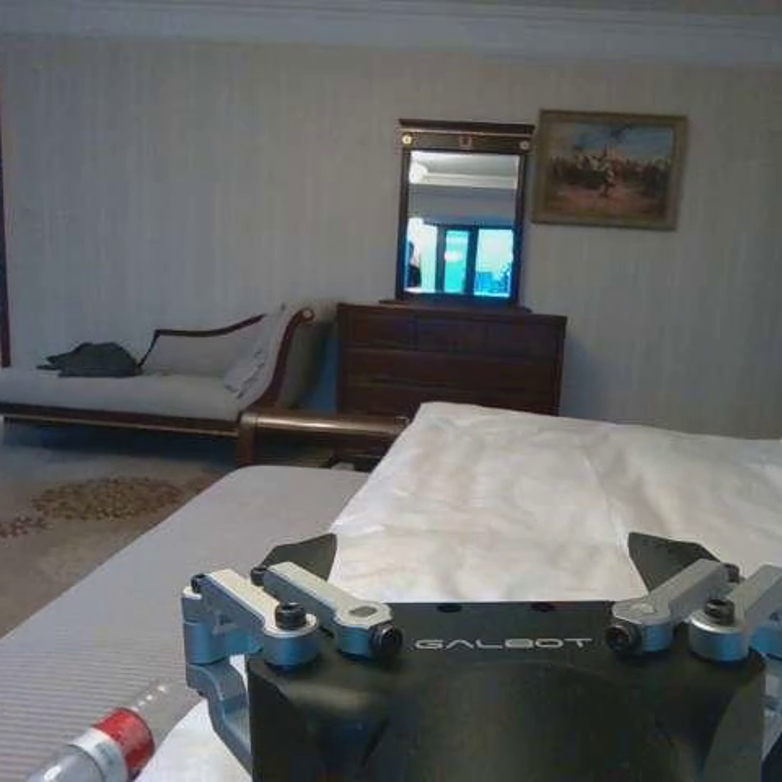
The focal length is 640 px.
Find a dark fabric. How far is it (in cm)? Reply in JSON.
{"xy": [105, 359], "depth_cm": 354.7}
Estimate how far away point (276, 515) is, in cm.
141.1
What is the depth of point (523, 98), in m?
3.49
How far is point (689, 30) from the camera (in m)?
3.40
